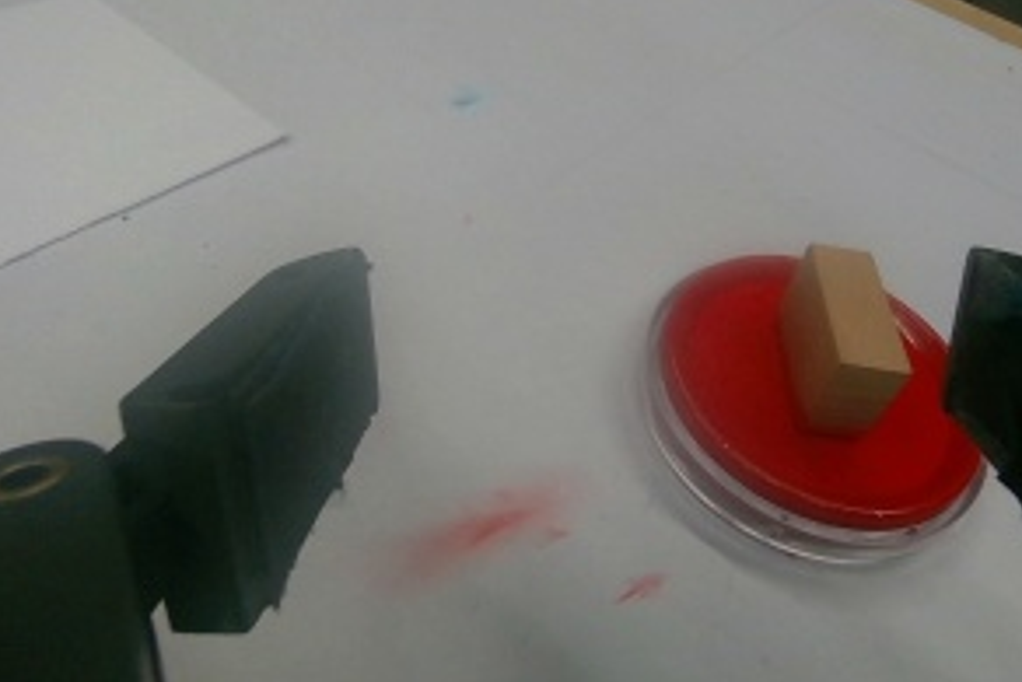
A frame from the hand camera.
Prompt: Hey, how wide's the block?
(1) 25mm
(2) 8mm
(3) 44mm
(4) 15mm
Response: 1

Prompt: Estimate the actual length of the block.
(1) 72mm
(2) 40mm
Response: 2

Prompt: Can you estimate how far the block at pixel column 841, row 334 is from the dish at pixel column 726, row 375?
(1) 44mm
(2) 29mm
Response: 2

